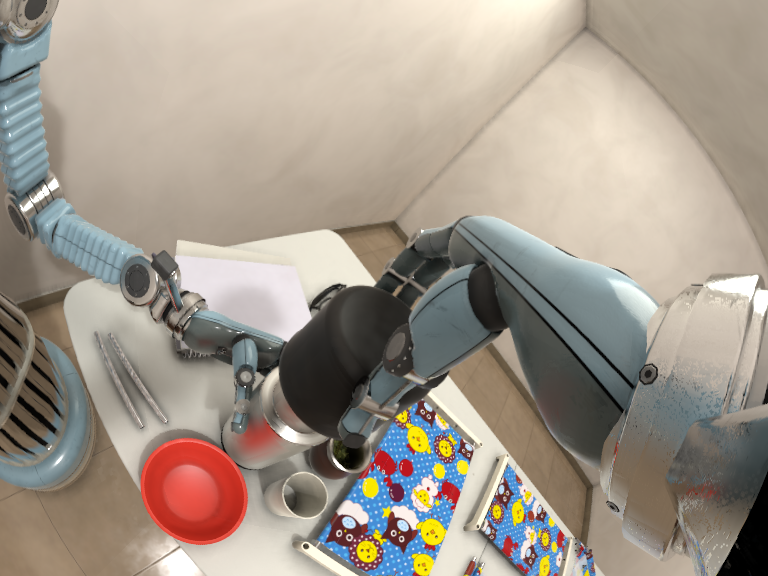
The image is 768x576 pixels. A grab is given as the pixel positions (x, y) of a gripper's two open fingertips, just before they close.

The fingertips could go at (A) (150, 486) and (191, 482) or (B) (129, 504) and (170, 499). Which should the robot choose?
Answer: B

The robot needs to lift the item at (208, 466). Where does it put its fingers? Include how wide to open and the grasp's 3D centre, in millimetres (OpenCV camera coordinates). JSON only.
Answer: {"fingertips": [[126, 484], [168, 484]], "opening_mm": 60, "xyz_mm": [-300, 249, 269]}

